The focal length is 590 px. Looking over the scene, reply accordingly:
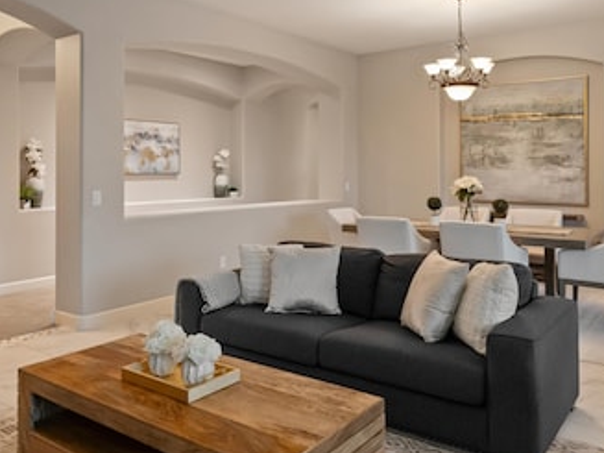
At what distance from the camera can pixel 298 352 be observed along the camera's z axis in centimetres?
313

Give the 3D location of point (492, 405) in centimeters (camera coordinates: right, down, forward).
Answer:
(81, 76, 257)

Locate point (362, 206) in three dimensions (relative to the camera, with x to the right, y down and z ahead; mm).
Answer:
(835, -290, 8067)

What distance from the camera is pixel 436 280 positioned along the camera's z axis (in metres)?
2.98

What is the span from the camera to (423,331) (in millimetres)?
2896

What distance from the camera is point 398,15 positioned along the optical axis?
598 centimetres

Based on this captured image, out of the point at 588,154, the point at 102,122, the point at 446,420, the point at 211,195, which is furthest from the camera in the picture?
the point at 211,195

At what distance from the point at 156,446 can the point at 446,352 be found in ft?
4.61

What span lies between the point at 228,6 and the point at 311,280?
337 centimetres

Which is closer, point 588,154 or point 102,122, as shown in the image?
point 102,122

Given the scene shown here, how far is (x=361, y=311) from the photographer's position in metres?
3.46

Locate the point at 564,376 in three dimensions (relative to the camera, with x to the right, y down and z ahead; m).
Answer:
(1.27, 0.72, 2.91)

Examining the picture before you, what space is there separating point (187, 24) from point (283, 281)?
3189 mm

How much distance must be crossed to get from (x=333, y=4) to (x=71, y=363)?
14.0 ft

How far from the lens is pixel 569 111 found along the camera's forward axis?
668cm

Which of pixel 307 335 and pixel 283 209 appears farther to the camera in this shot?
pixel 283 209

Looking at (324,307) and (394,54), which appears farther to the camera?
(394,54)

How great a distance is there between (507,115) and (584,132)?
881 millimetres

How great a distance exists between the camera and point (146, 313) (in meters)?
5.23

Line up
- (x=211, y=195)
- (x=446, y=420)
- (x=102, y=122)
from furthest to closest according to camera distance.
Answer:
(x=211, y=195) > (x=102, y=122) > (x=446, y=420)

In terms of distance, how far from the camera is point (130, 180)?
805 cm

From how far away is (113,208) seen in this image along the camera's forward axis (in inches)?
195

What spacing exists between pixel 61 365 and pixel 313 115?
763 centimetres
